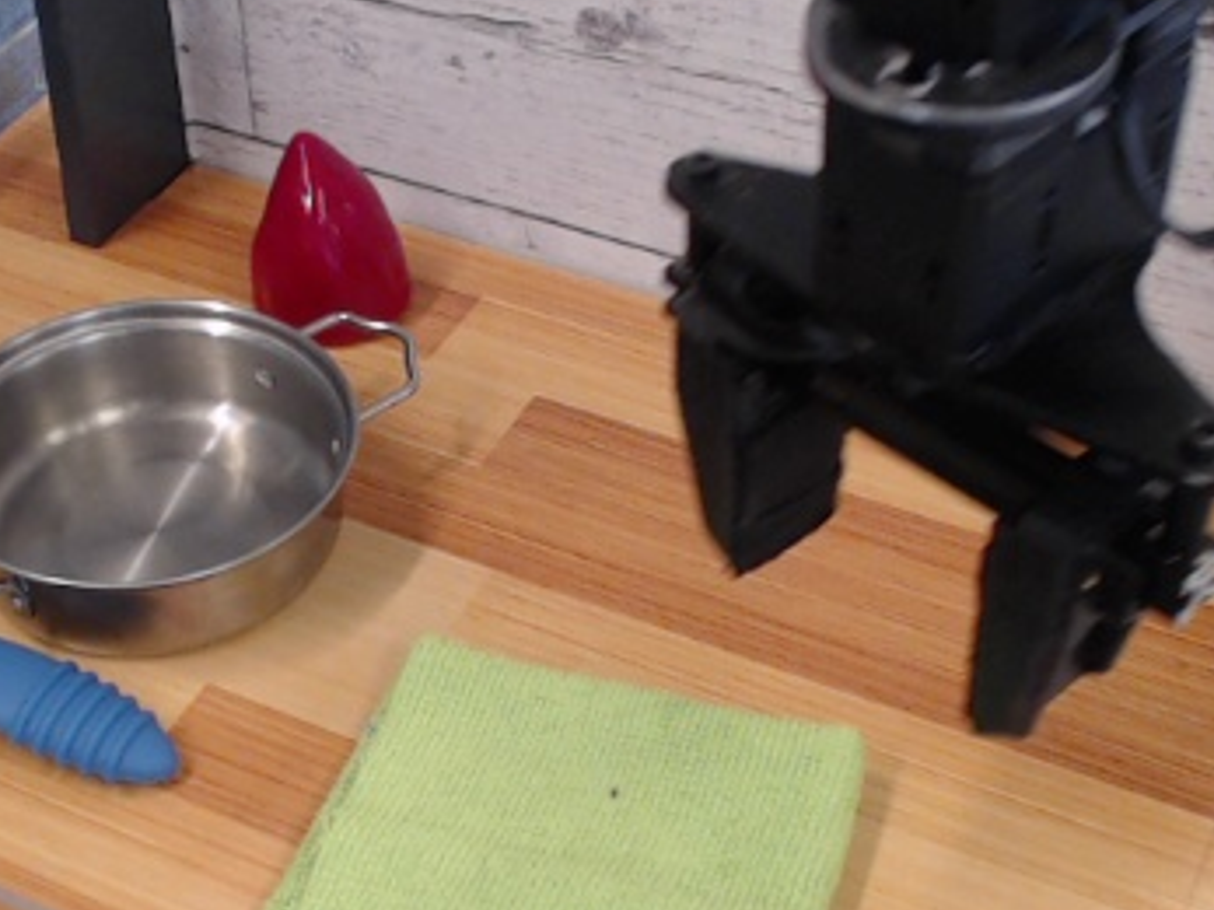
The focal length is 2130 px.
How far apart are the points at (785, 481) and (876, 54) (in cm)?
10.0
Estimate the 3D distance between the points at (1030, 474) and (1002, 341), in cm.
2.1
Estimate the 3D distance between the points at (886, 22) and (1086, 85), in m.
0.026
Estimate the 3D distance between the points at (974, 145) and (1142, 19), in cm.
3.1
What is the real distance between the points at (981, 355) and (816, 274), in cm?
2.9
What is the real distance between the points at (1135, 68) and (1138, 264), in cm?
3.5
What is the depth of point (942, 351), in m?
0.294
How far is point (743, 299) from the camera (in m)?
0.332
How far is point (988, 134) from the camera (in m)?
0.268
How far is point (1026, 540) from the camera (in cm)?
29.5
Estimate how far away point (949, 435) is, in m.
0.312
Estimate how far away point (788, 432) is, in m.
0.349
